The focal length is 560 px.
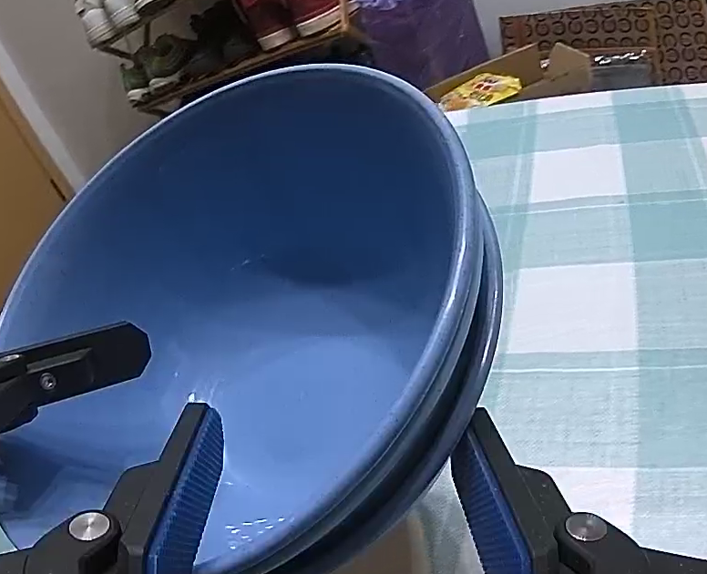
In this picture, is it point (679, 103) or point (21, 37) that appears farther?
point (21, 37)

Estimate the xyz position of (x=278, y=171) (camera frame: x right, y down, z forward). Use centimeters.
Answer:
(-2.8, -4.3, 20.3)

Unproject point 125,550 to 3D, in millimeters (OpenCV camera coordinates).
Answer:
(-33, 39, 70)

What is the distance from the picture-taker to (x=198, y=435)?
0.346 feet

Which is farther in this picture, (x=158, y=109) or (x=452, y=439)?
(x=158, y=109)

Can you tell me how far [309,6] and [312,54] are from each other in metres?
0.27

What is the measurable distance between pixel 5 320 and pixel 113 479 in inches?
2.85

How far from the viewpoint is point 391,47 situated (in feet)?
3.30

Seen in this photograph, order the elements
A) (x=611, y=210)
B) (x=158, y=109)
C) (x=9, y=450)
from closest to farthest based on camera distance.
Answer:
(x=9, y=450)
(x=611, y=210)
(x=158, y=109)

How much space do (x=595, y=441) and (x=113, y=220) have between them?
0.24 metres

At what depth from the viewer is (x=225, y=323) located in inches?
8.52

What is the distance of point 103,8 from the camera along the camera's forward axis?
3.755ft

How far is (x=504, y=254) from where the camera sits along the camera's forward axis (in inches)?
14.91

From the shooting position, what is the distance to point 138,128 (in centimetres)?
186.3

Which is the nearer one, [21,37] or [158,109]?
[158,109]

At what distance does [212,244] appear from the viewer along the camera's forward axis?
21.8 centimetres

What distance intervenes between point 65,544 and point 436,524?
212 mm

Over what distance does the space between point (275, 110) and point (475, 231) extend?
0.359ft

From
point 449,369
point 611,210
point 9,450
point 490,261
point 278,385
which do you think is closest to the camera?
point 449,369

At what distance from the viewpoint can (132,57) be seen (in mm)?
1323

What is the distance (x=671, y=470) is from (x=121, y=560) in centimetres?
24.0

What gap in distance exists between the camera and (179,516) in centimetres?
8.5

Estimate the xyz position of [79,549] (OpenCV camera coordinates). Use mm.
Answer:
(-40, 38, 68)
